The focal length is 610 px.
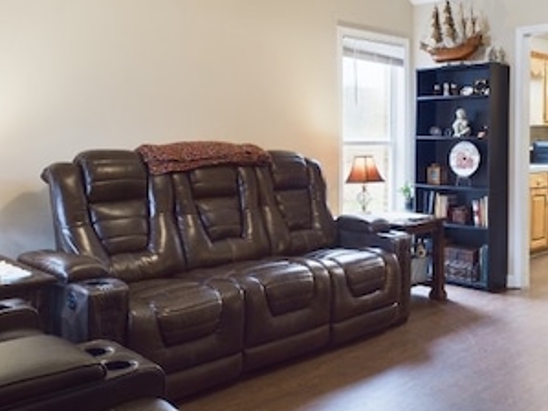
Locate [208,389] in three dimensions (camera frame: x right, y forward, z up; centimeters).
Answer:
(-30, 328, -90)

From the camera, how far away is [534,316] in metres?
4.24

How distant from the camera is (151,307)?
10.0 ft

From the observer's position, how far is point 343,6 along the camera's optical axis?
195 inches

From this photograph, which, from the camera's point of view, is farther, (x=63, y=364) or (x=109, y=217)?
(x=109, y=217)

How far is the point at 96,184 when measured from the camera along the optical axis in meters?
3.60

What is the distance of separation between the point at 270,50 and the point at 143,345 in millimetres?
2438

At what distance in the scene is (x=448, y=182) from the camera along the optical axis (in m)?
5.33

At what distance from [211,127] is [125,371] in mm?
2523

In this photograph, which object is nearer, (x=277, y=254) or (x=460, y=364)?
(x=460, y=364)

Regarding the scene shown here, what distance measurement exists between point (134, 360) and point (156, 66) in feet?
7.77

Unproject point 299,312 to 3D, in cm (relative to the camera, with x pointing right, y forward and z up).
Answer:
(16, 351, -59)

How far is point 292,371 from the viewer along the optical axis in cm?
349

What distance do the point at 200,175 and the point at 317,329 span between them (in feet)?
3.94

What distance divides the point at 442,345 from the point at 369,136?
2206 mm

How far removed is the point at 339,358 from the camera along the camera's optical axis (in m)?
3.63

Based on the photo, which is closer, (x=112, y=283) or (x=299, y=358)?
(x=112, y=283)

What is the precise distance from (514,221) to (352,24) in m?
2.18

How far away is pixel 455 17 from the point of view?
5.13 metres

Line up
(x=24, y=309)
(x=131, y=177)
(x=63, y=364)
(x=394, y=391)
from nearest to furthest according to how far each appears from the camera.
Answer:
1. (x=63, y=364)
2. (x=24, y=309)
3. (x=394, y=391)
4. (x=131, y=177)

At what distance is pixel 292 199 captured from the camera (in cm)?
430

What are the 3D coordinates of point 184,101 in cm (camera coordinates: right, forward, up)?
(-59, 420, 71)

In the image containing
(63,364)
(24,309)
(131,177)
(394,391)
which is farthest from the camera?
(131,177)
